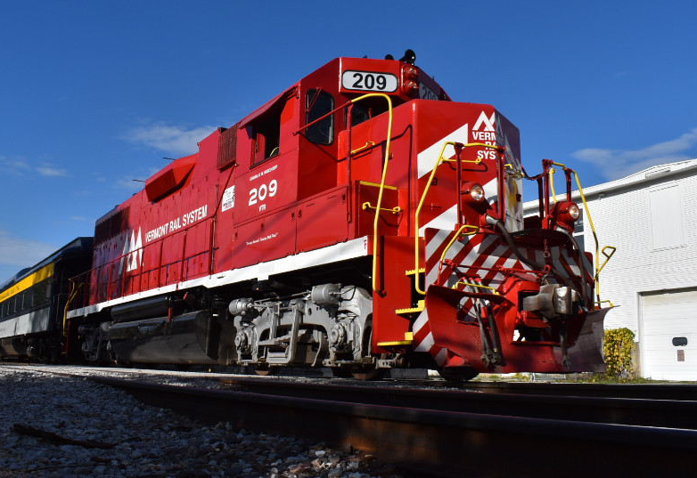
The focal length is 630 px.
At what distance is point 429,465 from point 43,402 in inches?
152

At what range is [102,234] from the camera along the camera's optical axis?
14304mm

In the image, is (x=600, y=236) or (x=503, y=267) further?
(x=600, y=236)

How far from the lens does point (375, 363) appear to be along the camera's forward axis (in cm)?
616

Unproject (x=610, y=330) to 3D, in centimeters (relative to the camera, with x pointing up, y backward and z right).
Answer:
(-213, -1497, 608)

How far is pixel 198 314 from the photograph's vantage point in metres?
8.73

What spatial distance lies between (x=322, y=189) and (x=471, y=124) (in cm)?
177

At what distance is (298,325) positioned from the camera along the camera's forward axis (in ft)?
22.9

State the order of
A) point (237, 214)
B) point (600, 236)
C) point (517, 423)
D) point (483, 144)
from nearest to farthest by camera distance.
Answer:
point (517, 423) < point (483, 144) < point (237, 214) < point (600, 236)

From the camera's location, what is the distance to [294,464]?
3060mm

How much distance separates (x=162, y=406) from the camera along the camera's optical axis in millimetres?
5216

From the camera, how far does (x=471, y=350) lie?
5.40m

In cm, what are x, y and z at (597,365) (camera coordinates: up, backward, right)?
(-115, -588, 227)

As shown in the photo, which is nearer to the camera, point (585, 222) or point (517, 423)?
point (517, 423)

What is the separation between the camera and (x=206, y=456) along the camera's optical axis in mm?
3292

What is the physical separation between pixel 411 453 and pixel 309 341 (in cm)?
416

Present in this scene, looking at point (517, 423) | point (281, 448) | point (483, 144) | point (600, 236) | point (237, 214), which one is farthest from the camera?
point (600, 236)

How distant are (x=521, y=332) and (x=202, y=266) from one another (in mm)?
4962

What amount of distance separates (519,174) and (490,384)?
7.39ft

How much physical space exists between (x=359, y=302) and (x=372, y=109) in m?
2.34

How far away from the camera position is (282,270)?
6.98 meters

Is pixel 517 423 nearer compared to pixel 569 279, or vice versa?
pixel 517 423

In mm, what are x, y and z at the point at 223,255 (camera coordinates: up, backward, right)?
(-218, -8506, -1712)
